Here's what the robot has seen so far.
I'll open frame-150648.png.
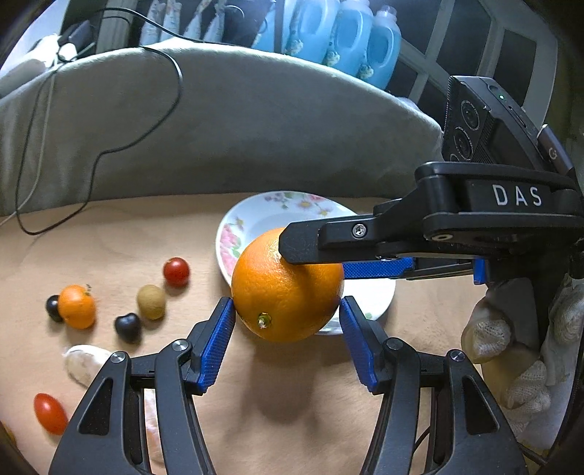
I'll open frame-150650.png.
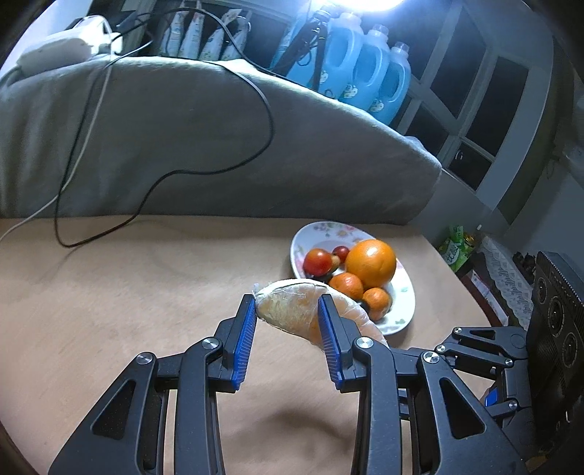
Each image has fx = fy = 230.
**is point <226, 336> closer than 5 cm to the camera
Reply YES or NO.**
NO

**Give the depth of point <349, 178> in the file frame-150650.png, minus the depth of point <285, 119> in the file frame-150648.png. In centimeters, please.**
9 cm

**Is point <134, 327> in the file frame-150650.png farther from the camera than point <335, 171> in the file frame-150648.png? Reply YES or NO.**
NO

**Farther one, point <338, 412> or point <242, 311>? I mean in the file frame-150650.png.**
point <338, 412>

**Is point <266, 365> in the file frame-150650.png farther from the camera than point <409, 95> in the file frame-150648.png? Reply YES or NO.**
NO

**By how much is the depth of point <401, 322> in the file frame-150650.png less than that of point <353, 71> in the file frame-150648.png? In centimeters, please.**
18 cm

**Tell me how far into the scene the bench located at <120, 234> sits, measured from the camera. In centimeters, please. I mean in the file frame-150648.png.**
approx. 19 cm

